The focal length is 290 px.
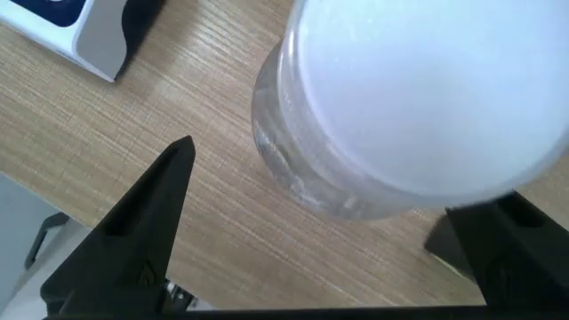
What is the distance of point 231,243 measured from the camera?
0.743 ft

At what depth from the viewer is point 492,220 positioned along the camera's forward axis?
8.1 centimetres

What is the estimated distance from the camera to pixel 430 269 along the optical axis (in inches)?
9.02

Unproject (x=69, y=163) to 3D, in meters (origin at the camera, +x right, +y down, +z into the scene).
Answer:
(-0.169, 0.003, 0.227)

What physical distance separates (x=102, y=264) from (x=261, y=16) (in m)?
0.222

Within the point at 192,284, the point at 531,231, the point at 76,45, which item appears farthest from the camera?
the point at 192,284

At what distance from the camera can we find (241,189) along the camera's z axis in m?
0.228

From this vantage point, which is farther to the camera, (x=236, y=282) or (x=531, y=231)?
(x=236, y=282)

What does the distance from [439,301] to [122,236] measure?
242mm

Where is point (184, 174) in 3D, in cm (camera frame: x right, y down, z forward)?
(-3.8, 0.6, 11.1)

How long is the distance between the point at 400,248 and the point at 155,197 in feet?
0.659

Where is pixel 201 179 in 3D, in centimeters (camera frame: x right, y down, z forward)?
(-6.6, 1.6, 22.8)

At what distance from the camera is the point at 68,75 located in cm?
23.1

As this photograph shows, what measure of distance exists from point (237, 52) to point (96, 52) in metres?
0.099

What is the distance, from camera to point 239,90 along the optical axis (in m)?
0.232

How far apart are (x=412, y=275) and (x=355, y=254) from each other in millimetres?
48

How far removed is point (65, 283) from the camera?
0.062 meters

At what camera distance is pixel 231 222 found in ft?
0.745

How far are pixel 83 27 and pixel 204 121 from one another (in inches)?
3.75

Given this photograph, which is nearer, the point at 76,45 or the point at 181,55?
the point at 76,45

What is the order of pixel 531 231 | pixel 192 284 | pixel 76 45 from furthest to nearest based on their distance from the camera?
pixel 192 284, pixel 76 45, pixel 531 231

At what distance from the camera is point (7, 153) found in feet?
0.745

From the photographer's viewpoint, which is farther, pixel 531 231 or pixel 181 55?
pixel 181 55
